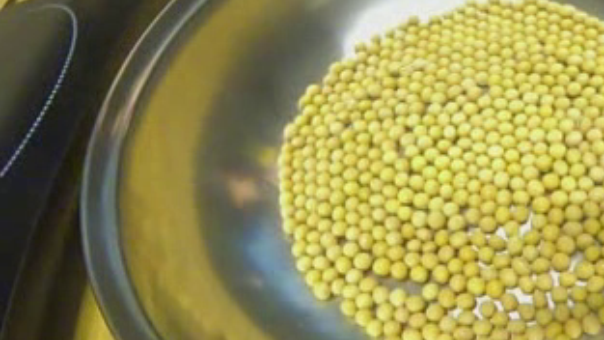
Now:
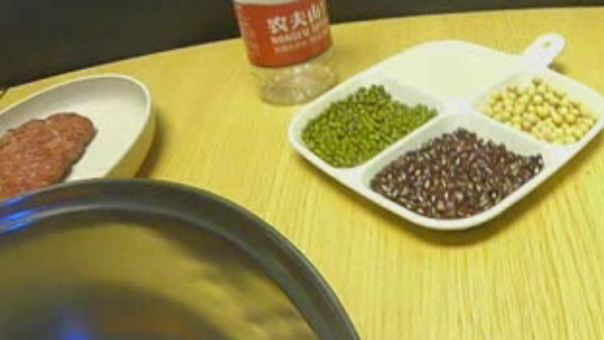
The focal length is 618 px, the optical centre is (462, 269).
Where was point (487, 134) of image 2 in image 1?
out of view
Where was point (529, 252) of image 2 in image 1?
out of view
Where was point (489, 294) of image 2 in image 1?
out of view
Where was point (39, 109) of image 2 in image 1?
out of view
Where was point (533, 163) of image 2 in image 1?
out of view
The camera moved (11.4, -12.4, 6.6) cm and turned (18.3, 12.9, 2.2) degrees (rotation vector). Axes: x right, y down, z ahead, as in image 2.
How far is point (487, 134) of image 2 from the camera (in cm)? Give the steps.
Match in image 1: out of view, so can't triangulate
Depth ≈ 33.9 cm
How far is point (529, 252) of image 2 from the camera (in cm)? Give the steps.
Match in image 1: out of view, so can't triangulate
Depth ≈ 29.1 cm
